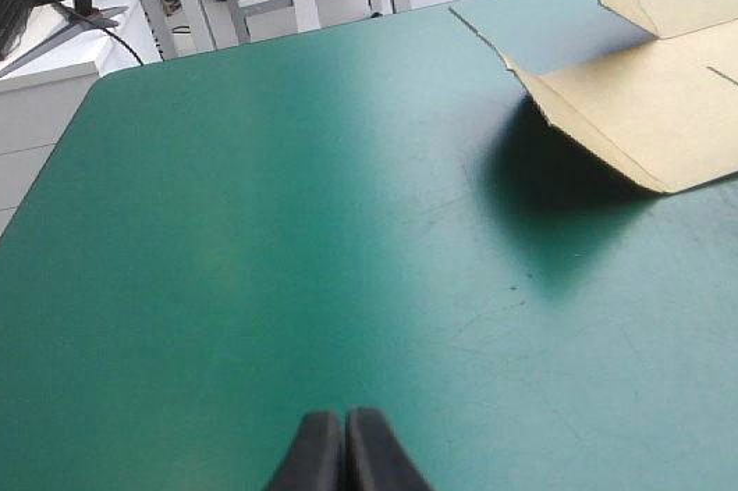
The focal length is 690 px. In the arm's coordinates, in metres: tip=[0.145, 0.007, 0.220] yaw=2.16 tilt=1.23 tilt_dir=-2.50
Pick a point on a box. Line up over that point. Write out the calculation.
Box: at (674, 100)
Going straight down, the gripper lands: below the image
Offset right in the image: about 0.211 m
Offset up in the image: about 0.357 m
Image right, in the arm's axes = (cos(yaw), sin(yaw)) = (cos(2.16), sin(2.16)) = (-0.556, 0.831)
Image up, in the arm's axes = (-sin(yaw), cos(yaw)) = (-0.831, -0.556)
Move = offset right * image right + offset up * image up = 0.211 * (-0.556, 0.831) + 0.357 * (-0.831, -0.556) = (-0.414, -0.023) m
Goal = tip + move = (0.145, 0.007) + (-0.414, -0.023) = (-0.269, -0.016) m
Length of the move = sqrt((-0.414)^2 + (-0.023)^2) = 0.415 m
Already lined up (within 0.02 m)? 0.415 >= 0.02, so no
